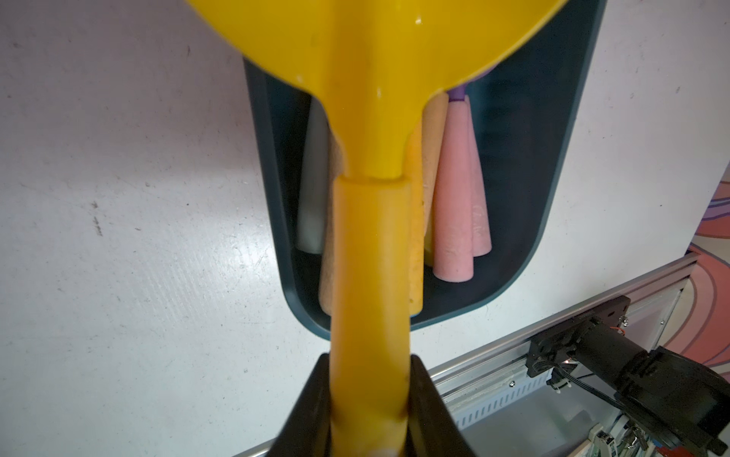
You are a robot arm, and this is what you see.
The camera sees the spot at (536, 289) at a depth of 30.6 centimeters.
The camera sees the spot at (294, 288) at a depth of 11.8 centimeters.
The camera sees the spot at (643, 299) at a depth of 42.8 centimeters.
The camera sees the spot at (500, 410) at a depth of 37.8 centimeters.
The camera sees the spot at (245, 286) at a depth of 17.5 centimeters.
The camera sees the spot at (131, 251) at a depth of 14.4 centimeters.
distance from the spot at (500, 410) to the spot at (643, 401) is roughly 16.3 centimeters
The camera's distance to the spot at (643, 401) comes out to 27.9 centimeters.
